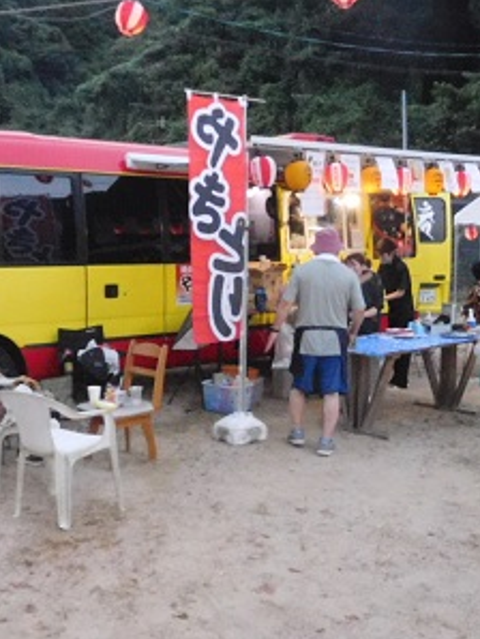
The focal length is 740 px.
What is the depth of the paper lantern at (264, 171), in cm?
626.6
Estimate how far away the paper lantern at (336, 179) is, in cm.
671.5
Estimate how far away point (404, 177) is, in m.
7.191
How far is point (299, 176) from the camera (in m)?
6.434
